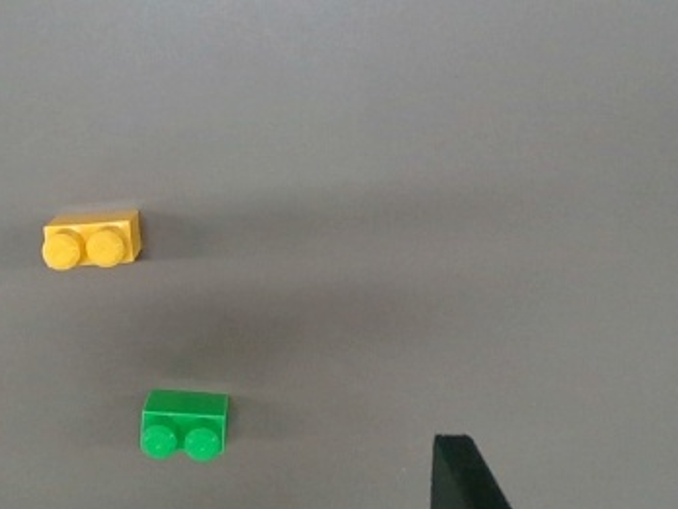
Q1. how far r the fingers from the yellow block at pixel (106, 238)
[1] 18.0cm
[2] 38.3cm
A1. 2

